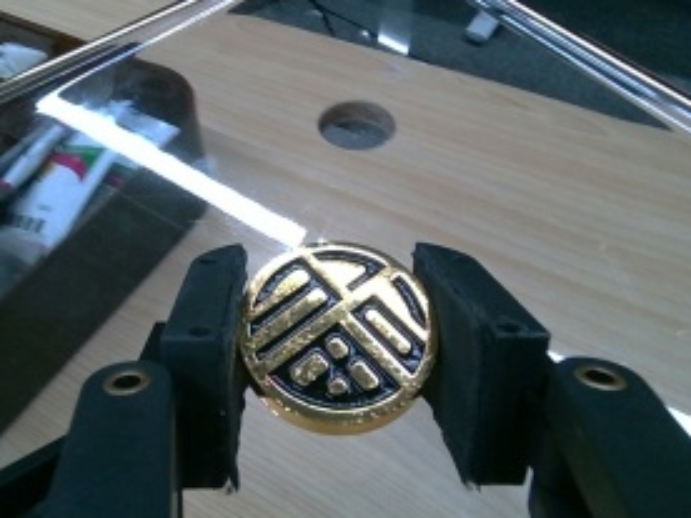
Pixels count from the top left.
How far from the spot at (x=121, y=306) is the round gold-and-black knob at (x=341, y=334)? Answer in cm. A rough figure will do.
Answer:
I get 21 cm.
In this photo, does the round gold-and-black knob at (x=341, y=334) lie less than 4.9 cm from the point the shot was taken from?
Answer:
Nope
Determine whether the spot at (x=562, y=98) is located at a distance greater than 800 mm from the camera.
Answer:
Nope
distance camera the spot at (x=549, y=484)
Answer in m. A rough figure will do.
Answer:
The depth is 0.07 m.
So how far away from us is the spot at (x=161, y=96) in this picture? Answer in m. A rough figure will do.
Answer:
The camera is 0.29 m from the spot at (x=161, y=96).
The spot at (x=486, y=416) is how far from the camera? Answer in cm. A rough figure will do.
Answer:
Roughly 8 cm from the viewpoint.
